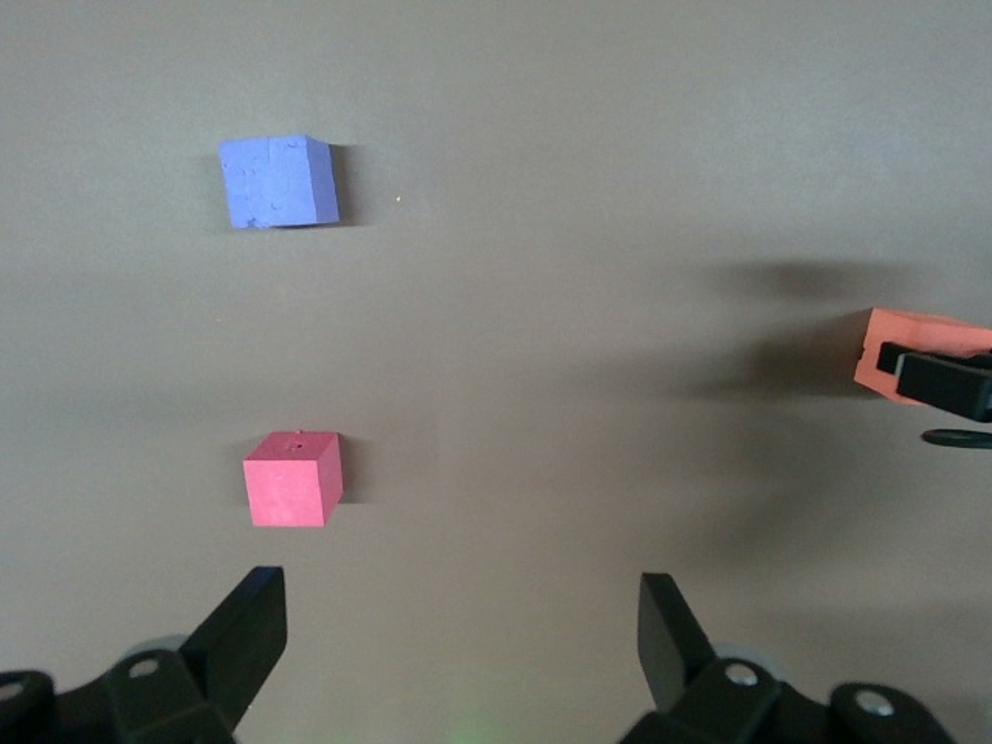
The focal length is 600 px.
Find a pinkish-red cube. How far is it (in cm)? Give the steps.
Pixel: (295, 481)
Edges: (245, 478), (341, 478)
Size in pixels = 341 - 245 = 96 px
Actual size ~ 7.9 cm
Depth = focal length * actual size / size in pixels = 600 * 7.9 / 96 = 49.4 cm
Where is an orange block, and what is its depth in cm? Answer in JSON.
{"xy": [935, 334], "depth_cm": 43.5}
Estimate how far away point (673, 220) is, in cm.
47.4
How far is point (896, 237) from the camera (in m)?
0.475
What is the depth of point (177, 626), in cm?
59.3
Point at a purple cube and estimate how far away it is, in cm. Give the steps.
Pixel: (276, 177)
Edges: (227, 187), (332, 176)
Size in pixels = sqrt((332 - 227)**2 + (187 - 176)**2) = 106 px
Actual size ~ 7.5 cm
Depth = focal length * actual size / size in pixels = 600 * 7.5 / 106 = 42.5 cm
